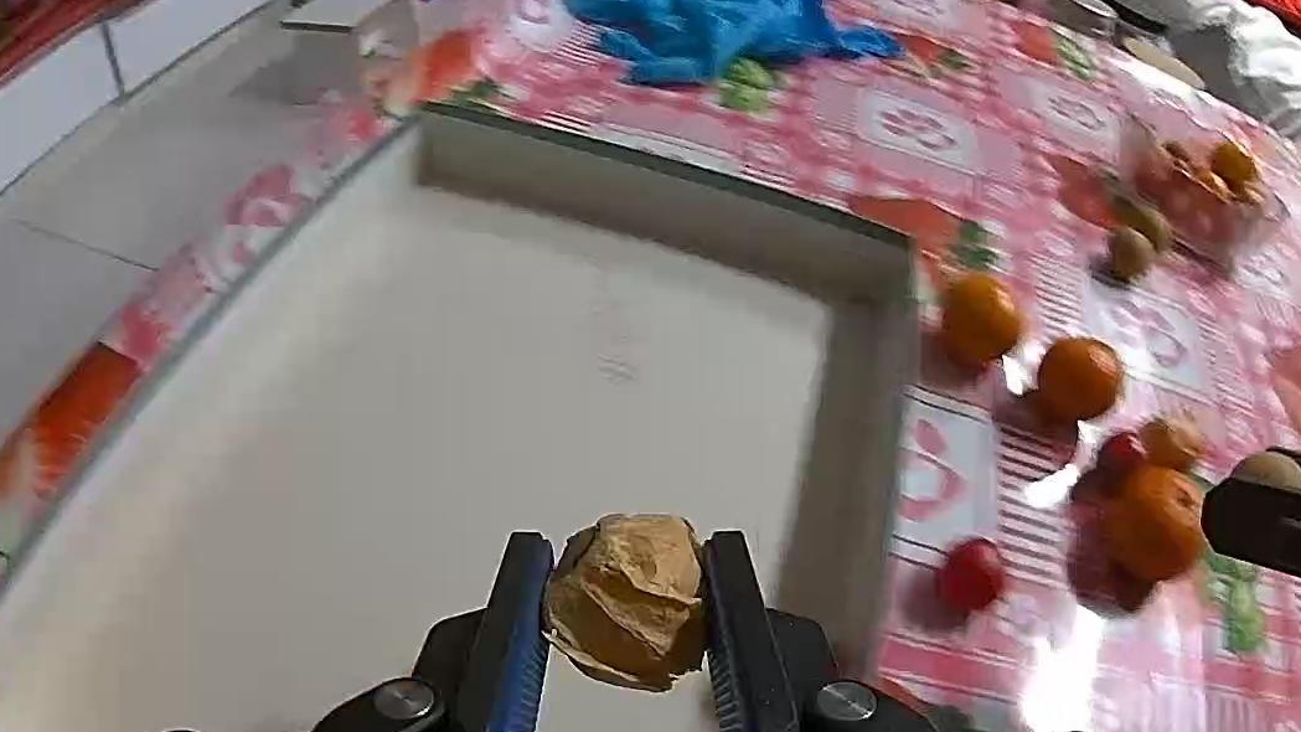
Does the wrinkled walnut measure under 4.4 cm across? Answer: Yes
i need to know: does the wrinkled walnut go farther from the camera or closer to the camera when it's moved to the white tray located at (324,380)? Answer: Farther
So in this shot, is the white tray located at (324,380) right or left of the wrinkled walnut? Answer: Left
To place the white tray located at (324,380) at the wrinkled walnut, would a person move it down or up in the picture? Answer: Down
